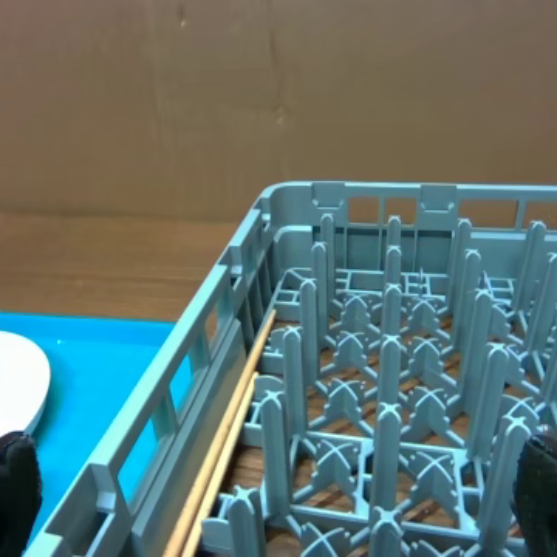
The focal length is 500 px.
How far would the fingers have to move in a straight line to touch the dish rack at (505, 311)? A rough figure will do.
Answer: 0.38 m.
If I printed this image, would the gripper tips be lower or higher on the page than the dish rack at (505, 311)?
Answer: Lower.
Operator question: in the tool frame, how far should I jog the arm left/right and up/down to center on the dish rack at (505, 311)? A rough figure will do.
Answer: 0.19 m right; 0.13 m down.
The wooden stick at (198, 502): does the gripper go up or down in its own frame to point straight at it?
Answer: Down.
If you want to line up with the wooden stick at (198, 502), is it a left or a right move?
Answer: Left.
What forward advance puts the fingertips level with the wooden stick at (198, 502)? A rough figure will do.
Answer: 0.11 m.
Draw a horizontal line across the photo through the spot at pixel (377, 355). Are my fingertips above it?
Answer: No.
